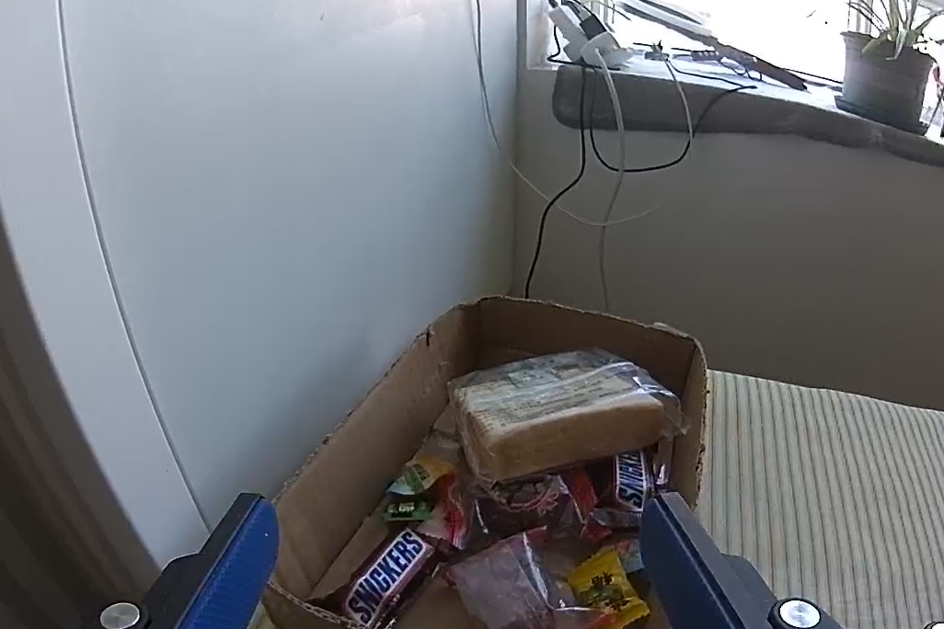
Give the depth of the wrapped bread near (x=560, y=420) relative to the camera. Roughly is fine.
~29 centimeters
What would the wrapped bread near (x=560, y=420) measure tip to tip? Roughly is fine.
~12 centimeters
